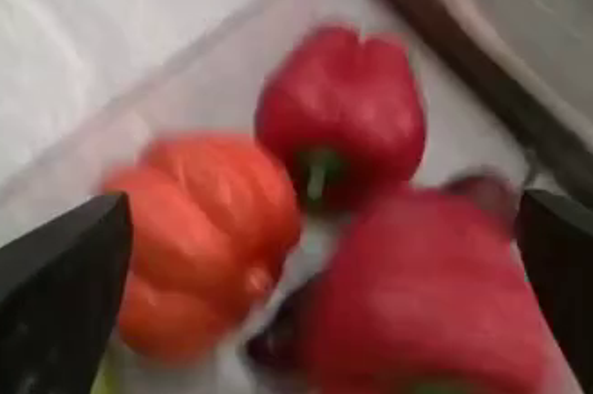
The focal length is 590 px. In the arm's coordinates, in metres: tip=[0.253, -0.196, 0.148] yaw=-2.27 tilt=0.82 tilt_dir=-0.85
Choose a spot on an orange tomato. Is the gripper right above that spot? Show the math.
Orange tomato: at (201, 234)
Going straight down, the gripper lands at: (253, 299)
Gap right in the picture: about -0.019 m
Gap up in the picture: about 0.018 m
Picture right, in the arm's axes = (cos(yaw), sin(yaw)) = (cos(-2.27), sin(-2.27)) = (-0.644, -0.765)
Picture up, in the arm's axes = (-sin(yaw), cos(yaw)) = (0.765, -0.644)
Move = gap right * picture right + gap up * picture up = -0.019 * (-0.644, -0.765) + 0.018 * (0.765, -0.644) = (0.026, 0.003) m
Target = tip + move = (0.253, -0.196) + (0.026, 0.003) = (0.279, -0.193) m
Distance to move = sqrt(0.026^2 + 0.003^2) = 0.026 m
Lined up (within 0.02 m)? 0.026 >= 0.02, so no
